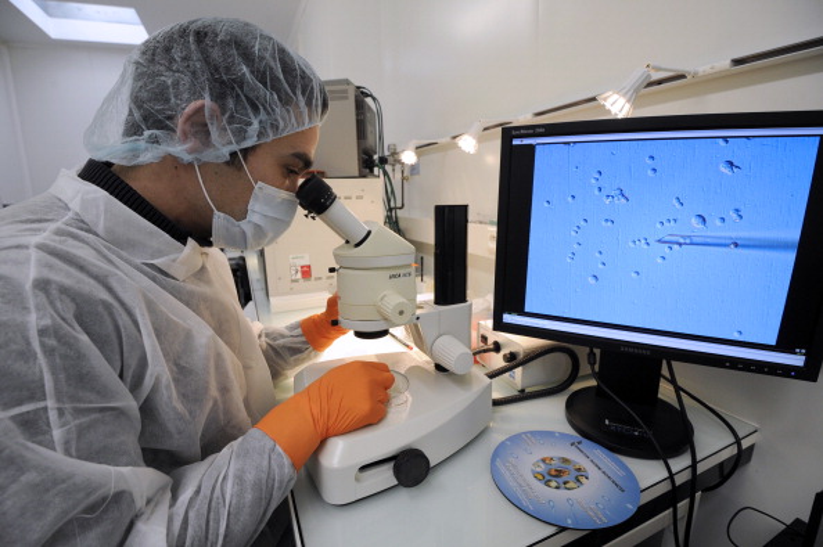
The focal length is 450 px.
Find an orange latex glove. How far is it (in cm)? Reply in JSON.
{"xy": [329, 407], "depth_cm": 55.6}
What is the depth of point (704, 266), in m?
0.566
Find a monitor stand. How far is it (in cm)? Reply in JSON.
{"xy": [638, 399], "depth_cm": 67.7}
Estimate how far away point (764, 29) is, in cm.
62.4
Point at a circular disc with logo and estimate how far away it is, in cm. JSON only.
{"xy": [565, 479], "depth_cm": 54.5}
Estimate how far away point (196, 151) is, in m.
0.599
